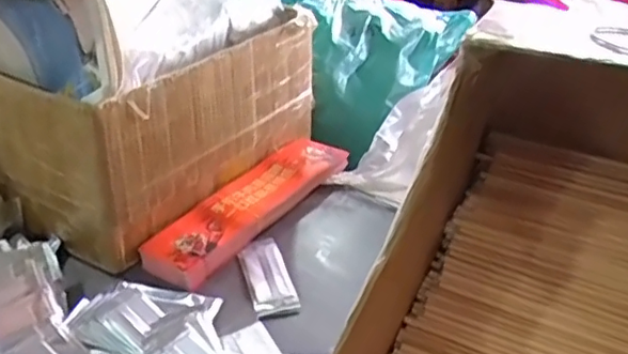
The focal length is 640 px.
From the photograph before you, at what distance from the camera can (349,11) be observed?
117.3 centimetres

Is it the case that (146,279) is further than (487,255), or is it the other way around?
(146,279)

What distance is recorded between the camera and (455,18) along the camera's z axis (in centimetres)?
134.3

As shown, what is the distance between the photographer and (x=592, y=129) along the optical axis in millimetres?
750

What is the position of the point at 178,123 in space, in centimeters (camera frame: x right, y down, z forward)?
(-15.5, -6.1, 73.7)

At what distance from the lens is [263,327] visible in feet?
2.205

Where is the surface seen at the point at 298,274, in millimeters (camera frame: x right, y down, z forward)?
(-18, 113, 753)

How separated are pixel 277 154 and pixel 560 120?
385 millimetres

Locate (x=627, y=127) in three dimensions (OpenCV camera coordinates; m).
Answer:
(0.362, -0.057, 0.731)

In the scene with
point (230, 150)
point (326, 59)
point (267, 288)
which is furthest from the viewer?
point (326, 59)

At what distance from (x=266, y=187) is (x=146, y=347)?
0.951 ft

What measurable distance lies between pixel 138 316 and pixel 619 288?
48.0 centimetres

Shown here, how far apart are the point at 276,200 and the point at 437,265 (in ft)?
0.798

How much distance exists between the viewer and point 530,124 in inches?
30.18

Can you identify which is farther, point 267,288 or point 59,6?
point 267,288

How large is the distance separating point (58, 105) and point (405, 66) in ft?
2.199

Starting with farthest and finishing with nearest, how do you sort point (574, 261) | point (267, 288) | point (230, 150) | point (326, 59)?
1. point (326, 59)
2. point (230, 150)
3. point (267, 288)
4. point (574, 261)

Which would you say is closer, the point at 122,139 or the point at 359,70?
the point at 122,139

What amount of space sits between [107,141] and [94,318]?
0.177 meters

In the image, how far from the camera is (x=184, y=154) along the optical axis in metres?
0.766

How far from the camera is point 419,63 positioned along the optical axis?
1.184 meters

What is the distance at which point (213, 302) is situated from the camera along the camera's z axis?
0.693 m

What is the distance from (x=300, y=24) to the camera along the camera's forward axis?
877mm
